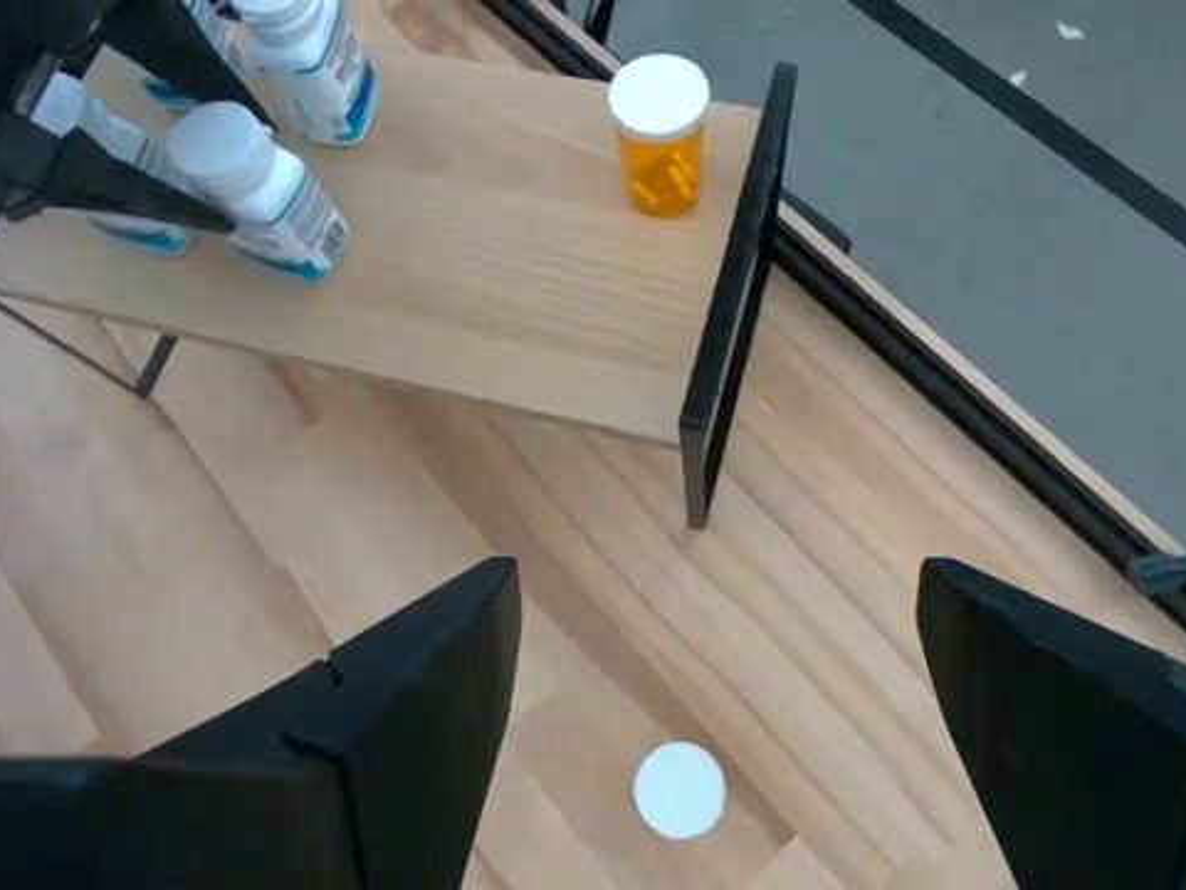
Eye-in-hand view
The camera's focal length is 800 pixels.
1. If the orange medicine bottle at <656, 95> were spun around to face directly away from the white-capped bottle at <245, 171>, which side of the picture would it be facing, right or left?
Right
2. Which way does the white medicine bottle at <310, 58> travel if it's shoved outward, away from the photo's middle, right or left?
Left
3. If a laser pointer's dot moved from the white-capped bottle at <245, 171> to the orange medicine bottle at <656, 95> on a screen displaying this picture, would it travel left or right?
Right
